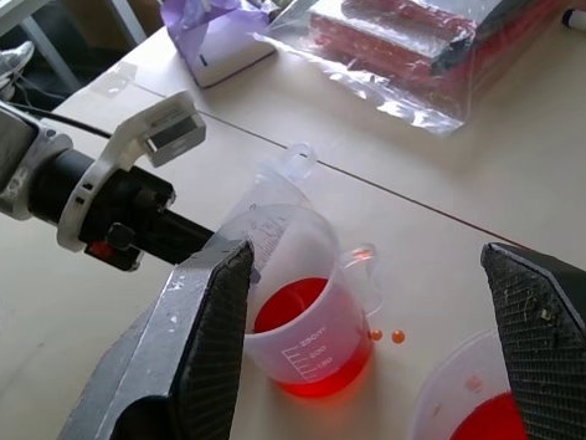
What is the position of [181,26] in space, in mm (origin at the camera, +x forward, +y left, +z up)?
(478, 104, 182)

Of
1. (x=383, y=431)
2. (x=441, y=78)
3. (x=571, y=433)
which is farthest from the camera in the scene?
(x=441, y=78)

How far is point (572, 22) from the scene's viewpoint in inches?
15.16

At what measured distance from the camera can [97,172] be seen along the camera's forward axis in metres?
0.277

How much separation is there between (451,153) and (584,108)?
0.096 meters

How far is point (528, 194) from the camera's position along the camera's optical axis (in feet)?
1.012

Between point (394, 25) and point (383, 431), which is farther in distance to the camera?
point (394, 25)

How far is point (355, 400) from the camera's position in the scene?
0.872 ft

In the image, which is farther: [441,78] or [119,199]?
[441,78]

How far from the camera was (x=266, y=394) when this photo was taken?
285 mm

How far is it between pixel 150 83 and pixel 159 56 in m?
0.052

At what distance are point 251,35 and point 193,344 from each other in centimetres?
46.8

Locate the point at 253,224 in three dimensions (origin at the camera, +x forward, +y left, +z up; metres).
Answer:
(0.256, 0.020, -0.003)

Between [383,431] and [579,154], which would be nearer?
[383,431]

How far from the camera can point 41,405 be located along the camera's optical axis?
0.329 metres

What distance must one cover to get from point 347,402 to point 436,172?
0.562ft

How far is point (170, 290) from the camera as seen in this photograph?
7.6 cm

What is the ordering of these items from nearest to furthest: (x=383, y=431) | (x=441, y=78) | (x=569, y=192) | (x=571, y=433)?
(x=571, y=433) < (x=383, y=431) < (x=569, y=192) < (x=441, y=78)

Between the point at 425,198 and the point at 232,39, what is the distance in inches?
10.53

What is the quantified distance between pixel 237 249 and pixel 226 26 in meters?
0.437

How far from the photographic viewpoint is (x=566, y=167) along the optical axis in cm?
31.1

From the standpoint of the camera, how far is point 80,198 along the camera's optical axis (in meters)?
0.274

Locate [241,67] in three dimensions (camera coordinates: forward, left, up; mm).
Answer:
(510, 52, 154)
